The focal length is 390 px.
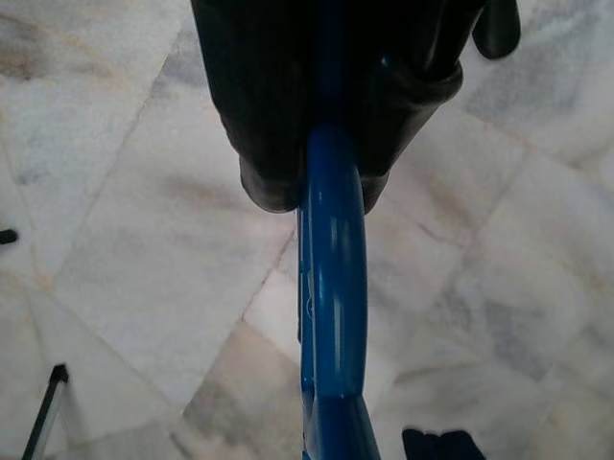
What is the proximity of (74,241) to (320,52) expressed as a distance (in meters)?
0.678

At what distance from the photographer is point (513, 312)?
2.110 ft

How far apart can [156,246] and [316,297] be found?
2.024 ft

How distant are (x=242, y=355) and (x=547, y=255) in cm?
53.7

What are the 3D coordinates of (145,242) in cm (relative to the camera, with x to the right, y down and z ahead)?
(-26.2, 3.0, 62.7)

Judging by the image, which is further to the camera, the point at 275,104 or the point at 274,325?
the point at 274,325

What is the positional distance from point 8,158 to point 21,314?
9.88 inches

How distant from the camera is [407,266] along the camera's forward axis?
63.6 centimetres

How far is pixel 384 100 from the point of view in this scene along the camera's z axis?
64mm

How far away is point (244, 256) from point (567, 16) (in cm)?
66.4

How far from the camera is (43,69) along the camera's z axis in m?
0.636

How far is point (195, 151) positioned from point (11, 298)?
0.373 meters

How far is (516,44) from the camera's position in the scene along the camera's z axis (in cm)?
52.7

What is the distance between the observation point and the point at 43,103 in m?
0.630

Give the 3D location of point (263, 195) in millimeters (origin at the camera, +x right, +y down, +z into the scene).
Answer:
(-9, -6, 80)

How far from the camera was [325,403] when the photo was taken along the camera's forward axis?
0.062 m

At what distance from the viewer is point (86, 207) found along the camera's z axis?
0.624 m

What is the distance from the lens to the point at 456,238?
64.4 cm

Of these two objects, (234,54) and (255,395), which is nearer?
(234,54)

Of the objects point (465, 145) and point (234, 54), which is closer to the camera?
point (234, 54)

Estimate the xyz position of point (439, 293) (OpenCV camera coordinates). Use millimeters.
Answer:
(217, 114, 636)
